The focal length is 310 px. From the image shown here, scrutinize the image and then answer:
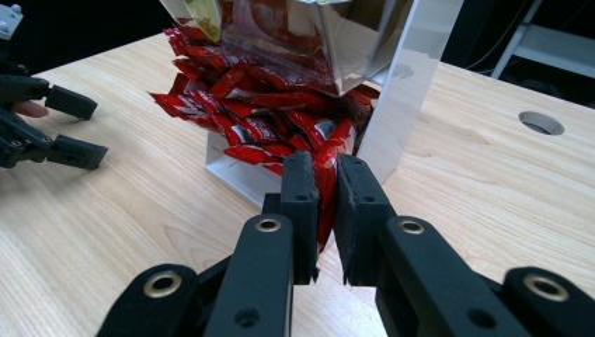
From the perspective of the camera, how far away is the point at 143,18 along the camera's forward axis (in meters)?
1.014

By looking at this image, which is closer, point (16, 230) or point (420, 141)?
point (16, 230)

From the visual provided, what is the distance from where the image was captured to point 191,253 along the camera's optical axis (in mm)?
225

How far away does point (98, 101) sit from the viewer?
1.172ft

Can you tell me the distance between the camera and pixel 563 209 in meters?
0.274

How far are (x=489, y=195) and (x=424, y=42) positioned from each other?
179 millimetres

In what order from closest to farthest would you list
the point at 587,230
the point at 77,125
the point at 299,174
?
the point at 299,174, the point at 587,230, the point at 77,125

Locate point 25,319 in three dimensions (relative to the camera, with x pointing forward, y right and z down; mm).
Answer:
(187, -167, 93)

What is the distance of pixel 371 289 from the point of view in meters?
0.212

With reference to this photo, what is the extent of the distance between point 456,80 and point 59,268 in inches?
19.76

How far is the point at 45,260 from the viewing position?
0.215 m

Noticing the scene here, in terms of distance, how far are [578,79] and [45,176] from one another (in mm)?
2446

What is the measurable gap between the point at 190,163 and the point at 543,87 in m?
2.197

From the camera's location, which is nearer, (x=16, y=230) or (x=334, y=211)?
(x=334, y=211)

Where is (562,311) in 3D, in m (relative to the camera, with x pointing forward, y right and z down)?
(0.050, 0.044, 0.024)

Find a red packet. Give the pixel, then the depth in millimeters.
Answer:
(326, 174), 97 millimeters

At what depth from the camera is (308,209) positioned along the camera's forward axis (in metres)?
0.078

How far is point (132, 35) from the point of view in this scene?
1004 mm
